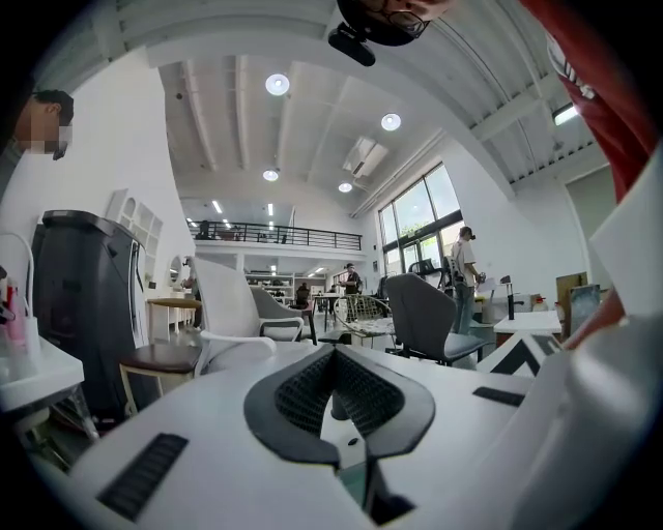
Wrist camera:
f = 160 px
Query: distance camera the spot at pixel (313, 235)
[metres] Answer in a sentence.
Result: The depth of the spot at pixel (313, 235) is 5.846 m.
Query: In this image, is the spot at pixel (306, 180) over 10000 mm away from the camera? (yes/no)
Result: no
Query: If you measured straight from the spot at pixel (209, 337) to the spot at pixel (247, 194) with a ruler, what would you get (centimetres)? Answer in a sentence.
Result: Between the spot at pixel (209, 337) and the spot at pixel (247, 194), the distance is 600.9 cm.
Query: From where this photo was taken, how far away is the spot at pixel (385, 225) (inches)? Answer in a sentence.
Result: The distance between the lens and the spot at pixel (385, 225) is 227.3 in.
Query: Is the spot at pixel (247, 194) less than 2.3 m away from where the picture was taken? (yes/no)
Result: no
